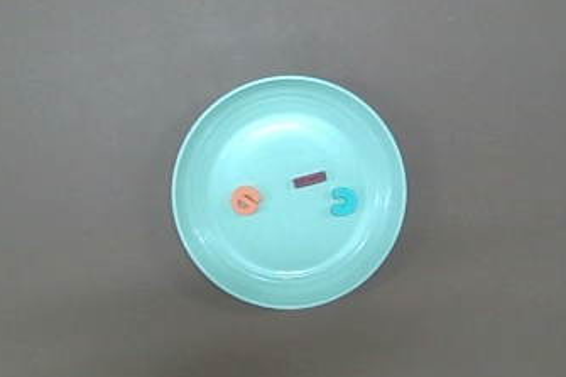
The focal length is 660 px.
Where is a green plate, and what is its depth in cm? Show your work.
Pixel: (289, 279)
Edges: (171, 192), (406, 192)
Apparent span = 406 - 171 = 235 px
Physical span ≈ 19.8 cm
Depth = focal length * physical span / apparent span = 660 * 19.8 / 235 = 55.6 cm
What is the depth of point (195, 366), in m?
0.584
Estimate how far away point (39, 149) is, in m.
0.565
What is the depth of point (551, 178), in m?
0.587
